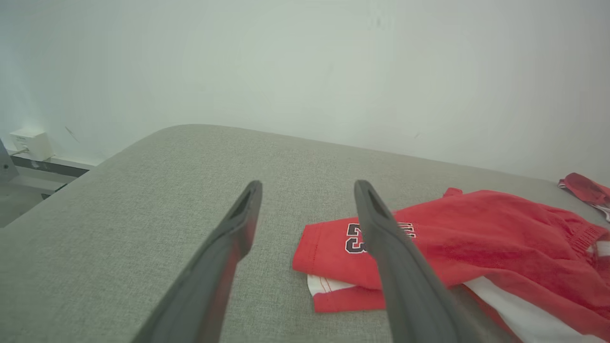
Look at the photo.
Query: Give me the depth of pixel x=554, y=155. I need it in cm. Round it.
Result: 63
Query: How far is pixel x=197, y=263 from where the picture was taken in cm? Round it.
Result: 7
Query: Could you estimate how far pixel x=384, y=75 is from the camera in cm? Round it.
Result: 57
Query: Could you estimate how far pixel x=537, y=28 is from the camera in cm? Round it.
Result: 50
